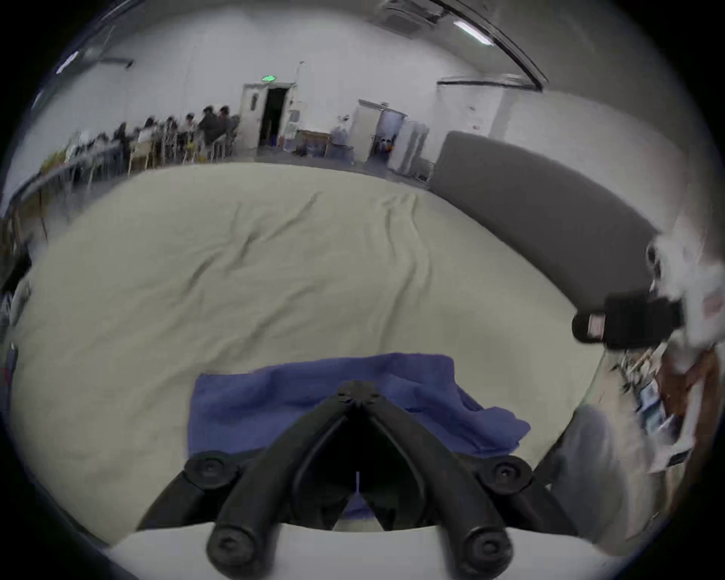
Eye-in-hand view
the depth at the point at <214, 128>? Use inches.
around 106.5 inches
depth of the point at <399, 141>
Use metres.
around 5.885 metres
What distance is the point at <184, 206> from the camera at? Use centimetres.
around 43.4 centimetres
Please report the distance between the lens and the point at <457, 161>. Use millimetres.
around 1130 millimetres
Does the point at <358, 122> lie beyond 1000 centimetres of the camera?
nope
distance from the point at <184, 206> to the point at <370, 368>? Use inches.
around 25.5 inches
